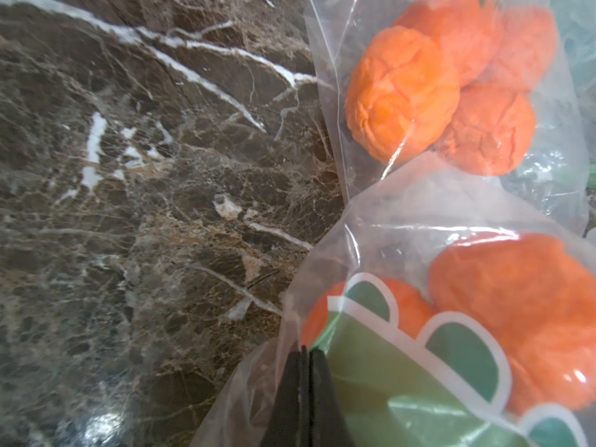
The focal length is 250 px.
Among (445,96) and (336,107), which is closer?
(445,96)

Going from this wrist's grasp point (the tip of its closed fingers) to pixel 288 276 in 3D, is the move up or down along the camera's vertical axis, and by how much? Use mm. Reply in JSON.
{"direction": "up", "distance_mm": 19}

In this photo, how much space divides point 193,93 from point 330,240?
123mm

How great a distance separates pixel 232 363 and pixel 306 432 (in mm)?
87

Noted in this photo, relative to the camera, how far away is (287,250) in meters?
0.159

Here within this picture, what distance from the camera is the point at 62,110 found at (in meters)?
0.132

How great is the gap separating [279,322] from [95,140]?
0.137 m

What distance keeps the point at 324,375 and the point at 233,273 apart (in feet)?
0.272

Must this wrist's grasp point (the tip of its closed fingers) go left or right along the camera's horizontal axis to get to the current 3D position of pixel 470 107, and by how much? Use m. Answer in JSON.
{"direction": "right", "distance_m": 0.116}

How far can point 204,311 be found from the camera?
0.452ft

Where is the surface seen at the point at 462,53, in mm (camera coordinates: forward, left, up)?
(159, -107, 103)

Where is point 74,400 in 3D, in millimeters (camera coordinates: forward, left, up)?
(115, 100, -75)

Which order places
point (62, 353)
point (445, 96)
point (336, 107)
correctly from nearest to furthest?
1. point (62, 353)
2. point (445, 96)
3. point (336, 107)

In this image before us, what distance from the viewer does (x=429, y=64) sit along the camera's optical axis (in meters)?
0.138

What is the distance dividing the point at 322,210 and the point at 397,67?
0.090 metres

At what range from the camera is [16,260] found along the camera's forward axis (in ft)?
0.381

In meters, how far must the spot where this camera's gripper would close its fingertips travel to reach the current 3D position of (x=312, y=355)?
0.010

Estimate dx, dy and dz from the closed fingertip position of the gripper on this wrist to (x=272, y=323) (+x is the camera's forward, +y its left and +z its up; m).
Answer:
(0.053, 0.018, -0.005)

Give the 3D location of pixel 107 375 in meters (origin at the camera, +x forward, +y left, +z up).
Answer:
(0.120, 0.089, -0.067)

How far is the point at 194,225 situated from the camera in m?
0.143

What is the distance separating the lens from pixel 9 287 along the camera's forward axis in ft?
0.373

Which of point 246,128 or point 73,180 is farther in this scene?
point 246,128

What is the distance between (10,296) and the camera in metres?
0.114

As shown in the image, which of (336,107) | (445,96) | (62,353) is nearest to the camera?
(62,353)

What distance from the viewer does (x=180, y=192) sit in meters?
0.144

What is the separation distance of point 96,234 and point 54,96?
0.232ft

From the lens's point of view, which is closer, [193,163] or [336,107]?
[193,163]
